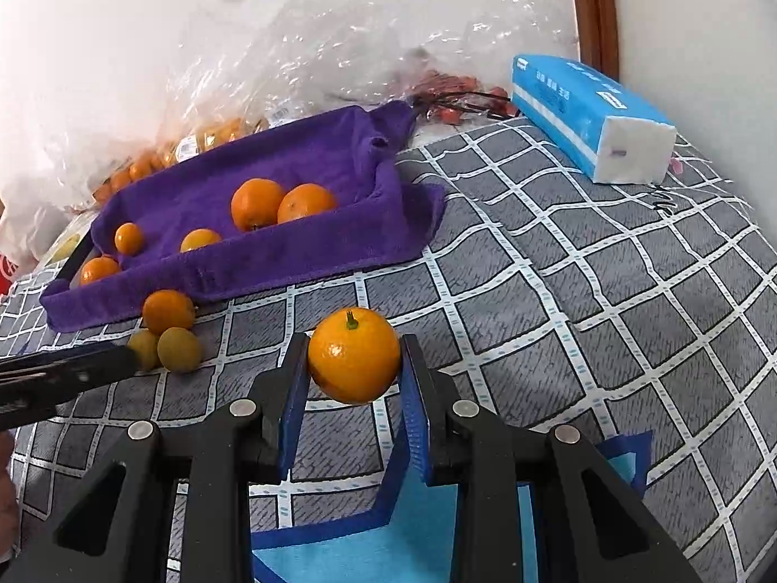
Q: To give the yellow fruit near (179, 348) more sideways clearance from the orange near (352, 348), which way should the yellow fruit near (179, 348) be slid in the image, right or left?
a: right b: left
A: b: left
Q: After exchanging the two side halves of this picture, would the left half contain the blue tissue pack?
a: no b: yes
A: b: yes
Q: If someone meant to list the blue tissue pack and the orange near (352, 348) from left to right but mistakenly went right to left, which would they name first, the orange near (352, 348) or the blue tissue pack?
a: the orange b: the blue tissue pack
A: b: the blue tissue pack
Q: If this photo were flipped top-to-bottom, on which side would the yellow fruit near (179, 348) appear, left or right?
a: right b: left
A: b: left
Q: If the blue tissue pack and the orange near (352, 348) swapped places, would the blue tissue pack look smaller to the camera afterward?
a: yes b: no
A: b: no
